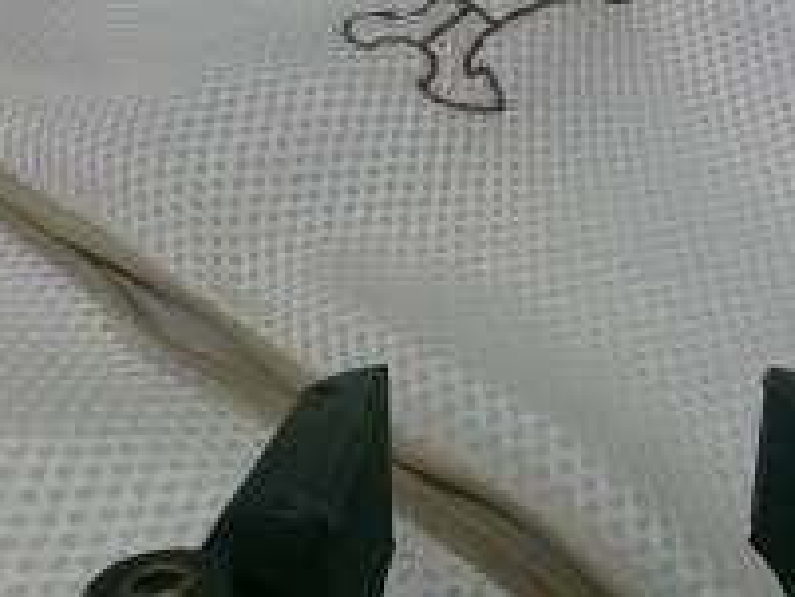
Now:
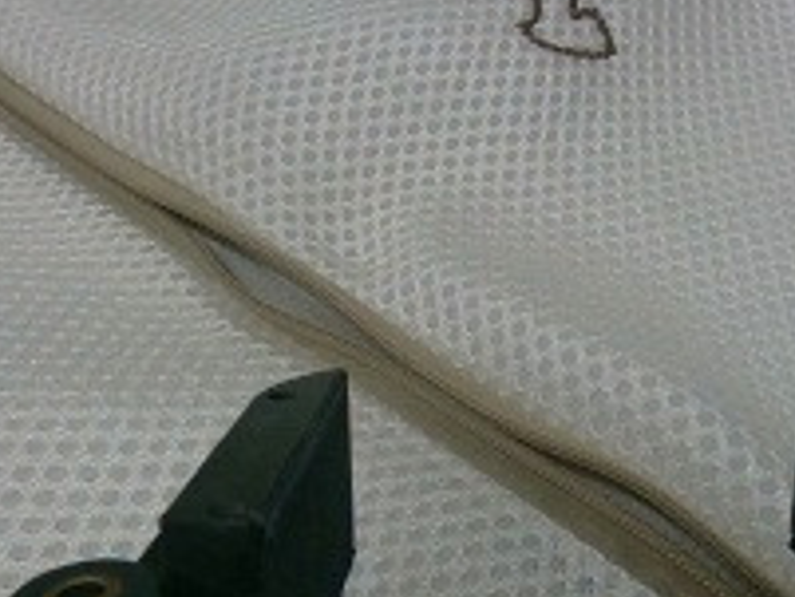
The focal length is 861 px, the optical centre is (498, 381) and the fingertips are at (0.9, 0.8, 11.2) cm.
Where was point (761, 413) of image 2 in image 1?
[618, 437]
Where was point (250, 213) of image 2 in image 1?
[160, 255]
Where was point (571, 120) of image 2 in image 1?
[464, 169]
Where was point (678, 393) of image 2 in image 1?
[541, 420]
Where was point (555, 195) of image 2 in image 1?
[447, 239]
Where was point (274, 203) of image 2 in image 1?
[183, 246]
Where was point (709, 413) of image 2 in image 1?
[570, 438]
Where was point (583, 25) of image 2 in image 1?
[476, 82]
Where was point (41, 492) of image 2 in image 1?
out of view
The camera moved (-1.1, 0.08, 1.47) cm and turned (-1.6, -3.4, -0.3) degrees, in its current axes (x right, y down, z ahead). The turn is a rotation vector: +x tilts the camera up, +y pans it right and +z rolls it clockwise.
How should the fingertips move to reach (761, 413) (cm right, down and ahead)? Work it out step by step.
Same point in image 1: (618, 437)
Lens distortion: small
Without the rotation = (618, 437) rotated by (1.6, 3.4, 0.3) degrees = (670, 414)
Shift in x = 670 - 761 = -91 px
Pixels from centre = 670 - 498 = 172 px
Depth = (focal length * move right - pixels from centre * move ahead) / shift = (861 * (-1.1) - 172 * 1.47) / (-91) = (-947.1 - 252.84) / (-91) = -1199.94 / (-91) = 13.2 cm
Right of the camera = (x - centre x) * depth / focal length = (761 - 498) * 13.2 / 861 = 4.0 cm
Down from the camera = (y - centre y) * depth / focal length = (413 - 381) * 13.2 / 861 = 0.5 cm
From the fingertips = (right, down, depth) - fingertips = (4.0, 0.5, 13.2) - (0.9, 0.8, 11.2) = (3.1, -0.3, 2.0) cm
If I closed now, would that point be between the fingertips? no
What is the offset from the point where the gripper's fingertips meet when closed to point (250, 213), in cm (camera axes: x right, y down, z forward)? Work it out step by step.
Same point in image 1: (160, 255)
Lens distortion: small
Without the rotation = (160, 255) rotated by (1.6, 3.4, 0.3) degrees = (217, 232)
Shift in x = 217 - 250 = -33 px
Pixels from centre = 217 - 498 = -281 px
Depth = (focal length * move right - pixels from centre * move ahead) / shift = (861 * (-1.1) - (-281) * 1.47) / (-33) = (-947.1 - (-413.07)) / (-33) = -534.03 / (-33) = 16.2 cm
Right of the camera = (x - centre x) * depth / focal length = (250 - 498) * 16.2 / 861 = -4.7 cm
Down from the camera = (y - centre y) * depth / focal length = (213 - 381) * 16.2 / 861 = -3.2 cm
From the fingertips = (right, down, depth) - fingertips = (-4.7, -3.2, 16.2) - (0.9, 0.8, 11.2) = (-5.6, -4.0, 5.0) cm
If I closed now, would that point be between the fingertips? no
